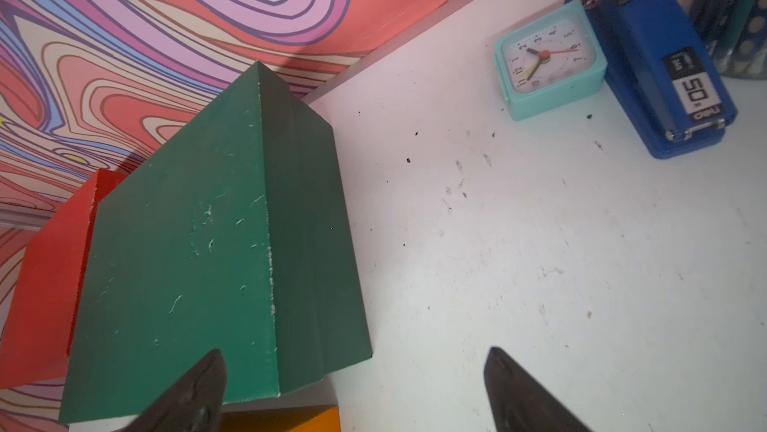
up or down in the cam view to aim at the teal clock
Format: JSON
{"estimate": "up"}
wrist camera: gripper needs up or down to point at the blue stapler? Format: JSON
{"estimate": "up"}
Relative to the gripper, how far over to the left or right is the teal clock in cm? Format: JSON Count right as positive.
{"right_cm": 14.5}
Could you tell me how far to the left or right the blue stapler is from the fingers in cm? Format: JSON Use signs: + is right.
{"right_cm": 18.5}
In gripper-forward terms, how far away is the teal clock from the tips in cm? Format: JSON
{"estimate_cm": 17.8}
